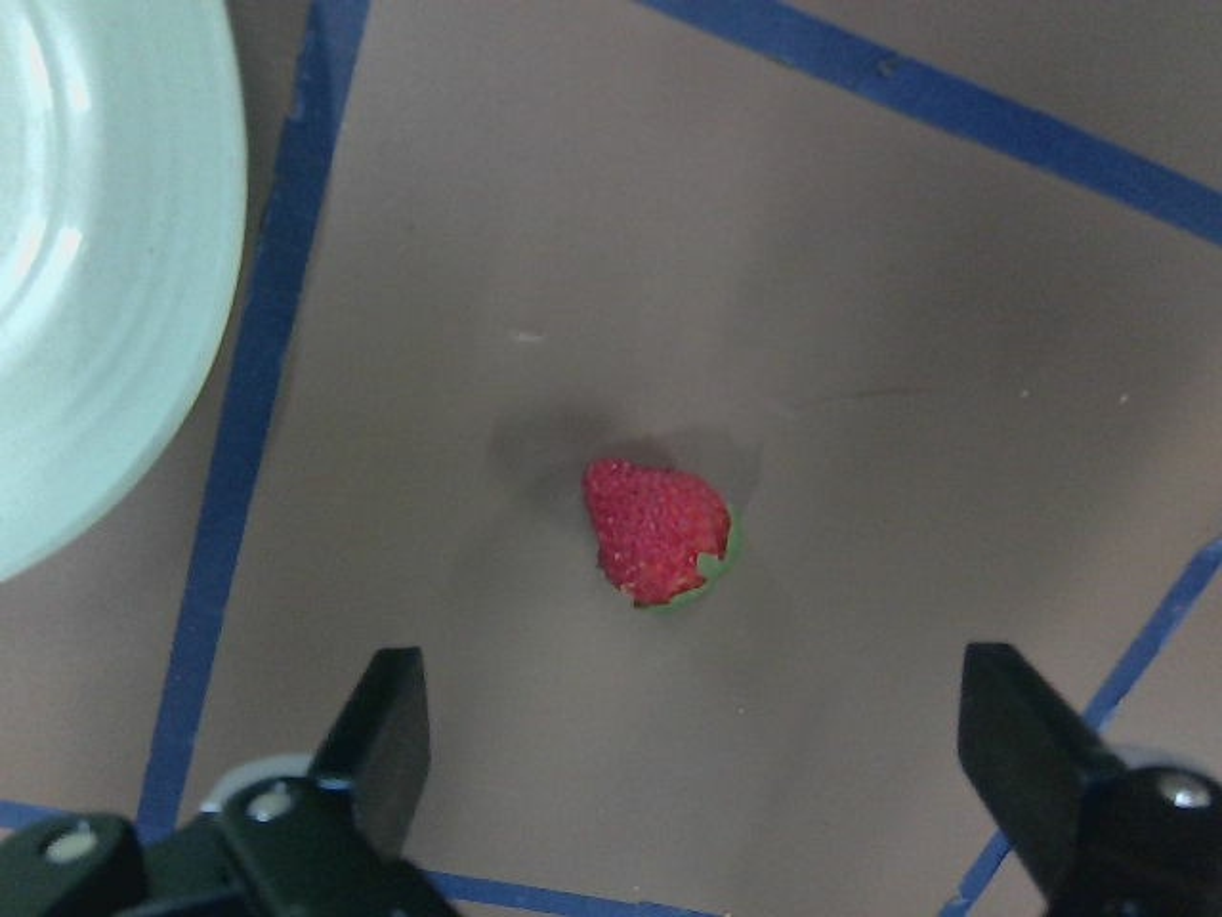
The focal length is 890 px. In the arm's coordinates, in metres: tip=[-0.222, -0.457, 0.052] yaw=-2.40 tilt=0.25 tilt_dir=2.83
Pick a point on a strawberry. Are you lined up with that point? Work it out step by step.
Strawberry: pixel (663, 526)
Going straight down, the gripper lands at: (659, 562)
Offset right in the image: about 0.001 m
Offset up in the image: about 0.007 m
Image right, in the arm's axes = (cos(yaw), sin(yaw)) = (cos(-2.40), sin(-2.40)) = (-0.737, -0.675)
Image up, in the arm's axes = (-sin(yaw), cos(yaw)) = (0.675, -0.737)
Move = offset right * image right + offset up * image up = 0.001 * (-0.737, -0.675) + 0.007 * (0.675, -0.737) = (0.004, -0.006) m
Goal = tip + move = (-0.222, -0.457) + (0.004, -0.006) = (-0.218, -0.463) m
Length of the move = sqrt(0.004^2 + (-0.006)^2) = 0.007 m
Lined up (within 0.02 m)? 0.007 < 0.02, so yes
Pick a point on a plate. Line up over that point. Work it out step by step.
Plate: pixel (121, 90)
Going straight down, the gripper lands at: (659, 562)
Offset right in the image: about -0.091 m
Offset up in the image: about 0.097 m
Image right, in the arm's axes = (cos(yaw), sin(yaw)) = (cos(-2.40), sin(-2.40)) = (-0.737, -0.675)
Image up, in the arm's axes = (-sin(yaw), cos(yaw)) = (0.675, -0.737)
Move = offset right * image right + offset up * image up = -0.091 * (-0.737, -0.675) + 0.097 * (0.675, -0.737) = (0.133, -0.010) m
Goal = tip + move = (-0.222, -0.457) + (0.133, -0.010) = (-0.089, -0.467) m
Length of the move = sqrt(0.133^2 + (-0.010)^2) = 0.133 m
Already lined up (within 0.02 m)? 0.133 >= 0.02, so no
